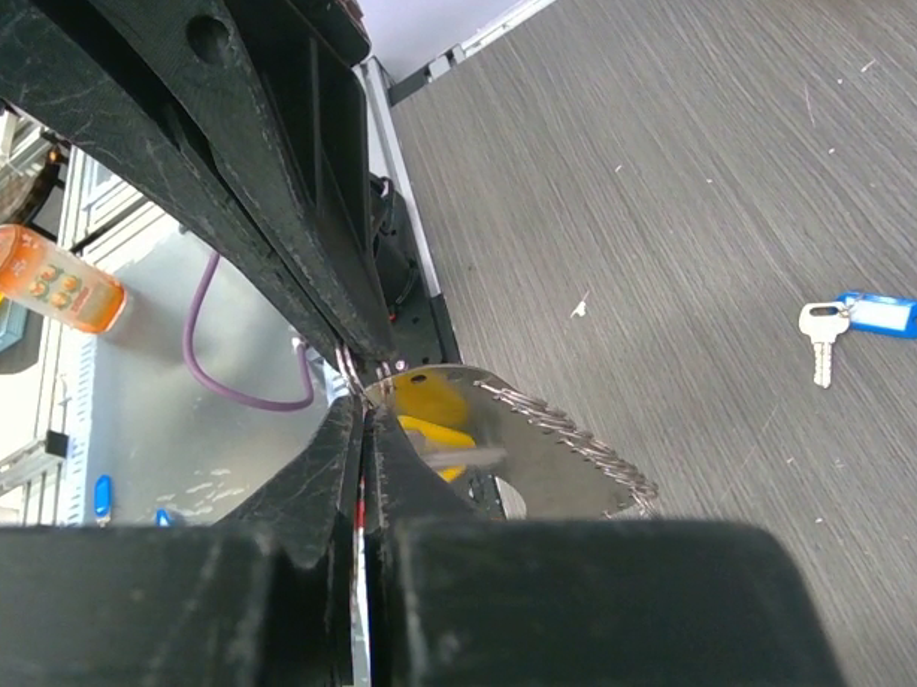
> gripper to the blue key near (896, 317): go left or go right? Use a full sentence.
From the hand's current position, the blue key near (896, 317) is to the right.
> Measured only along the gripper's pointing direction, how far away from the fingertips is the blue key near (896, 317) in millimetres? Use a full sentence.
For the fingertips to be even with the blue key near (896, 317), the arm must advance 157 millimeters.
